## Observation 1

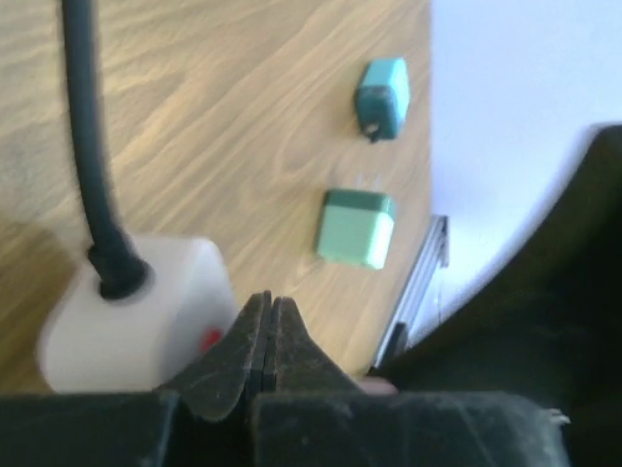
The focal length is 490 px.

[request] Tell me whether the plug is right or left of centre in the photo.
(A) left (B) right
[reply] (A) left
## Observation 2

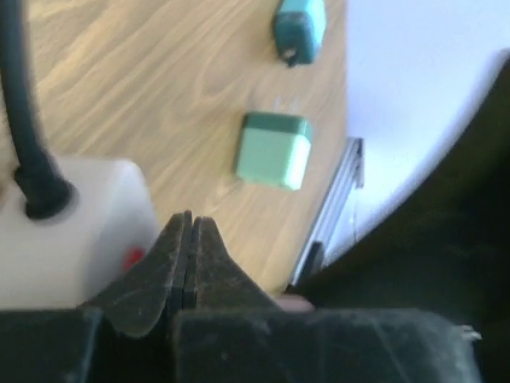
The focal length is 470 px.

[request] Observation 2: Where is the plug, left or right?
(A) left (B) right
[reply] (A) left
